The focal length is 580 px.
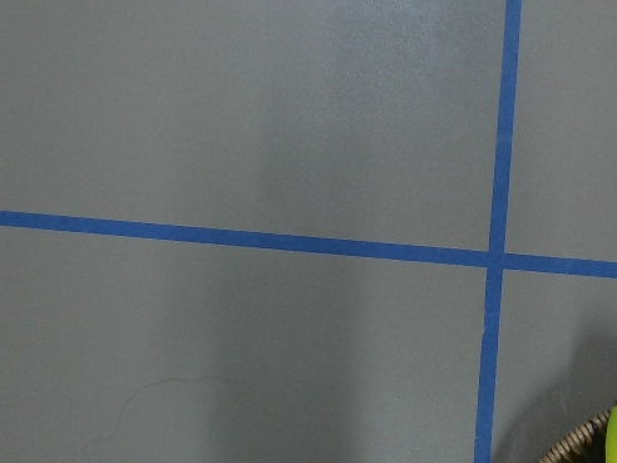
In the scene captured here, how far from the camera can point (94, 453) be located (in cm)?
37.8

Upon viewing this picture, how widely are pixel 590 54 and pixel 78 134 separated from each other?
0.340 m

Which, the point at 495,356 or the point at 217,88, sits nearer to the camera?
the point at 495,356

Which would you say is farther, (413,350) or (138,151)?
(138,151)

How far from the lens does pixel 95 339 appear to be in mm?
384

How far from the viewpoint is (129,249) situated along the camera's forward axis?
1.265 ft

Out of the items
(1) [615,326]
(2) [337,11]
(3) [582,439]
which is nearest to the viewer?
(3) [582,439]

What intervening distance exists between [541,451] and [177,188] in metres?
0.281

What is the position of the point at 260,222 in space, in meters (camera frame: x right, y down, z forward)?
(-0.031, -0.006, 0.377)

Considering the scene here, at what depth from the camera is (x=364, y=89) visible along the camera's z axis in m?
0.375

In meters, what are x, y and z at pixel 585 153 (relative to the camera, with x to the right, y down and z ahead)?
(0.175, -0.049, 0.355)

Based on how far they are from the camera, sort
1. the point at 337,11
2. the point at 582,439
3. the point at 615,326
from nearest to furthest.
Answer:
the point at 582,439 → the point at 615,326 → the point at 337,11

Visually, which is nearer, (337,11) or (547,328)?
(547,328)

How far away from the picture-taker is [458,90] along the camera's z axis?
36.8cm

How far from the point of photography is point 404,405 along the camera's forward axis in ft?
1.173

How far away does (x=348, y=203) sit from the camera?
1.217ft

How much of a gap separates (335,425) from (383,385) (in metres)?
0.039

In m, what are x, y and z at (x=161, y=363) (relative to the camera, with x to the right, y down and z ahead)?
(-0.094, 0.084, 0.377)

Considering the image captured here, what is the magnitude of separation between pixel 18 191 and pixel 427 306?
0.922ft

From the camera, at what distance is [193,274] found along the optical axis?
37.9 centimetres

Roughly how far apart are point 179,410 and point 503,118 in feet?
0.910

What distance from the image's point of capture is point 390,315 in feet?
1.189

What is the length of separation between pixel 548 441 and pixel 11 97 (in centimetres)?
41.5
